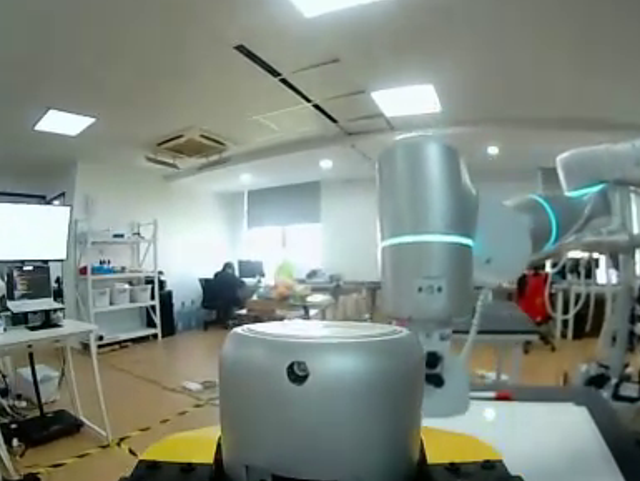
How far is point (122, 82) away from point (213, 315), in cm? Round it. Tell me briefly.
412 centimetres or so.

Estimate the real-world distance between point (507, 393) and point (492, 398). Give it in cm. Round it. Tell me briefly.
Just about 5 centimetres.

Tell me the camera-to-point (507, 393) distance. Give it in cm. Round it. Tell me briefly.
Maybe 64 centimetres.

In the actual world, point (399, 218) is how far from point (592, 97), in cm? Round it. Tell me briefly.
It's about 362 centimetres.

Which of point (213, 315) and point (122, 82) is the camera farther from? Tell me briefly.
Point (213, 315) is the farther one.

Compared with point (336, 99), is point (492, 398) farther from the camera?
No.

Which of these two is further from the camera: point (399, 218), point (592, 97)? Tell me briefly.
Probably point (592, 97).

